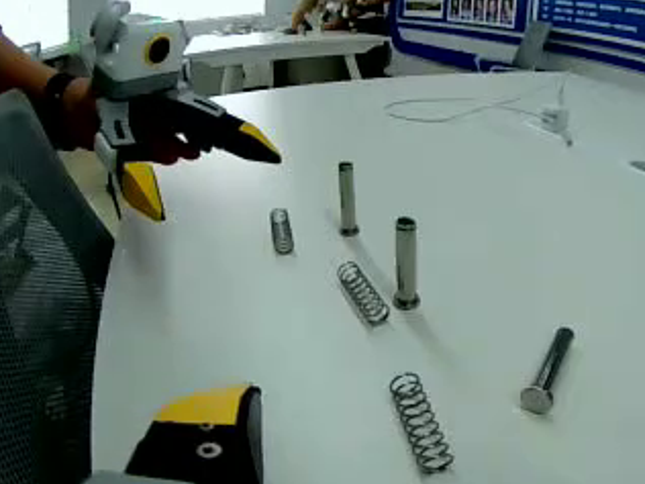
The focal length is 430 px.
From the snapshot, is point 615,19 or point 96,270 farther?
point 615,19

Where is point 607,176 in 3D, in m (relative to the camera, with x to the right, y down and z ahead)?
(0.323, -0.071, 0.412)

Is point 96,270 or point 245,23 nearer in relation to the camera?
point 96,270

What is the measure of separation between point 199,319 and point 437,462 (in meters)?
0.172

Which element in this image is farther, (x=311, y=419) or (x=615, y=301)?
(x=615, y=301)

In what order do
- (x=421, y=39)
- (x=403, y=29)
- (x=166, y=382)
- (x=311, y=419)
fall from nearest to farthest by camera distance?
(x=311, y=419) < (x=166, y=382) < (x=421, y=39) < (x=403, y=29)

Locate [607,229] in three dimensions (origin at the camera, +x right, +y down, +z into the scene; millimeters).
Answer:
(244, -6, 315)

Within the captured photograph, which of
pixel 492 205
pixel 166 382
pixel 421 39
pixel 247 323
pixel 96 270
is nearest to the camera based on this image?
pixel 166 382

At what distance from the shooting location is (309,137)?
0.590 m

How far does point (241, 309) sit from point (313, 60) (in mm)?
2793

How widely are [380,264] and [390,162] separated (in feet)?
0.689

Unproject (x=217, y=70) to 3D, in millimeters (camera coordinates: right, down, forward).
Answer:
(-790, -1128, 2779)

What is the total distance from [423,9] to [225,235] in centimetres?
424.2

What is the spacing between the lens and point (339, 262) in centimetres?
31.9

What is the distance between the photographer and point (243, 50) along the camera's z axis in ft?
6.980

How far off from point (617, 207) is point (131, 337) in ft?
1.422

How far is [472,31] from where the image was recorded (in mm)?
3141

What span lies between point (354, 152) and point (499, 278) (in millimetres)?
293

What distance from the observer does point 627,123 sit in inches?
23.96

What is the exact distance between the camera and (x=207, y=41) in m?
2.707

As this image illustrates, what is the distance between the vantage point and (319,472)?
175 millimetres

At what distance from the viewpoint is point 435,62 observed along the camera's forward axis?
148.59 inches

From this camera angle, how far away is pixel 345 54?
88.76 inches
